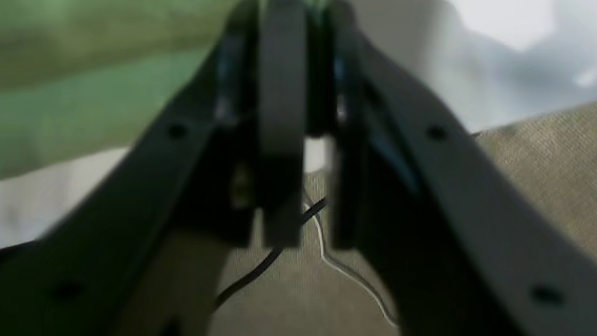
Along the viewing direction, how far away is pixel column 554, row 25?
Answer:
Its depth is about 12.0 cm.
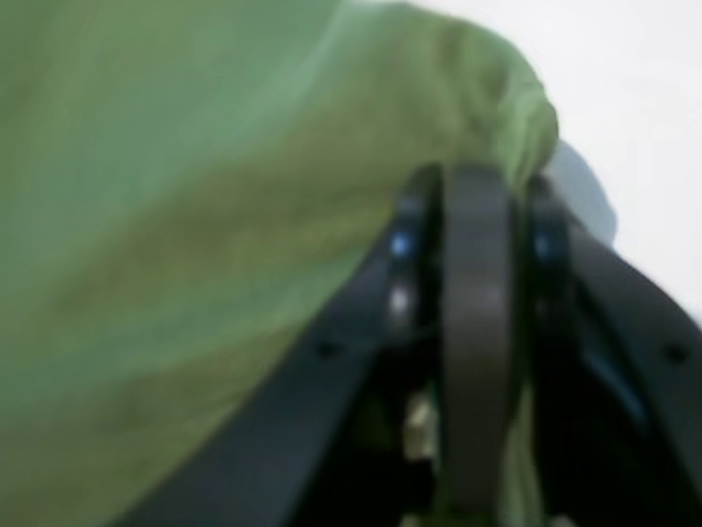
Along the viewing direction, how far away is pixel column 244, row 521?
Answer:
Its depth is about 6.4 cm.
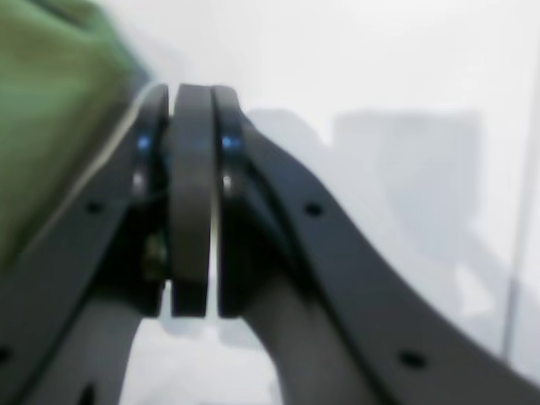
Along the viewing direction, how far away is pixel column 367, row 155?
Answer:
Its depth is about 17.8 cm.
